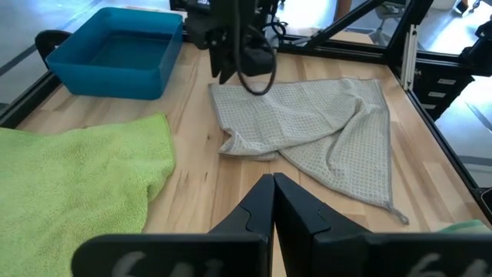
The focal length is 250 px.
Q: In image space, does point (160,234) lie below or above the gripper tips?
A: below
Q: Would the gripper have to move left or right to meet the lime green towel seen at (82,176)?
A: left
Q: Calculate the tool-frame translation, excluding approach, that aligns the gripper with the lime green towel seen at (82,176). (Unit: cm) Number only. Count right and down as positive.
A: -23.9, 10.6
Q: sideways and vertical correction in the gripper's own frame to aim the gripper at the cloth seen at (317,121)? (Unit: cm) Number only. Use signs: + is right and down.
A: 11.6, 7.0
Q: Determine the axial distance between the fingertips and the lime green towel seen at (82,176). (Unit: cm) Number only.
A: 20.5
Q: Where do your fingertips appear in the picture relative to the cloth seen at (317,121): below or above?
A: below
